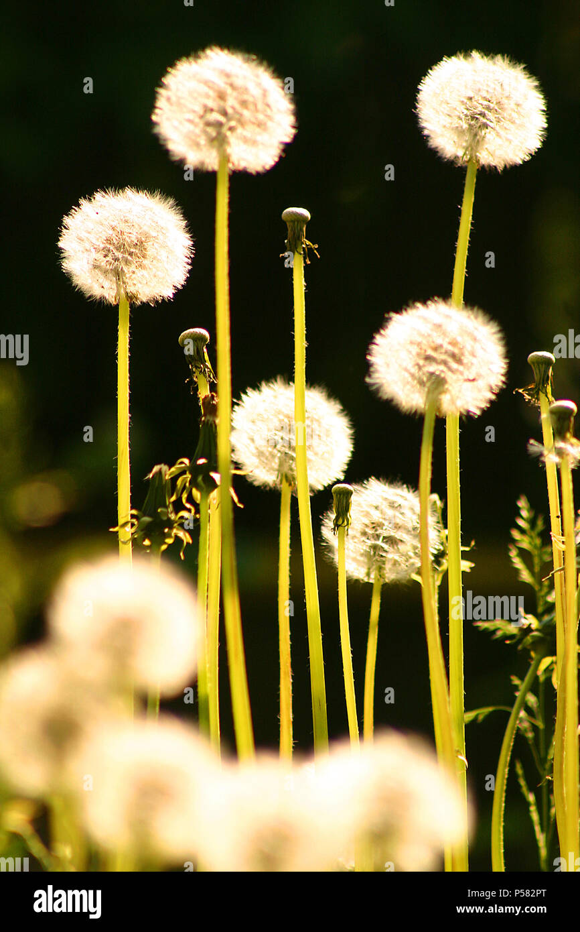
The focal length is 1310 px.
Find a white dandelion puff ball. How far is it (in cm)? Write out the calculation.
Position in the image: (395, 798)
Edge pixels: (333, 743), (445, 845)
Size in the image = √((445 - 333)² + (845 - 743)²) = 151 px
Real size ≈ 3.9 cm
Distance = focal length × real size / size in the image = 1310 × 3.9 / 151 = 33.8 cm
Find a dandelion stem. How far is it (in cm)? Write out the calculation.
Position in the image: (457, 522)
Edge pixels: (463, 869), (468, 164)
Size in the image = √((468 - 463)² + (869 - 164)²) = 705 px
Real size ≈ 27.9 cm
Distance = focal length × real size / size in the image = 1310 × 27.9 / 705 = 51.8 cm
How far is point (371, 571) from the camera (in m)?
0.589
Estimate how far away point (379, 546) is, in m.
0.588
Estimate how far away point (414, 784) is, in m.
0.341
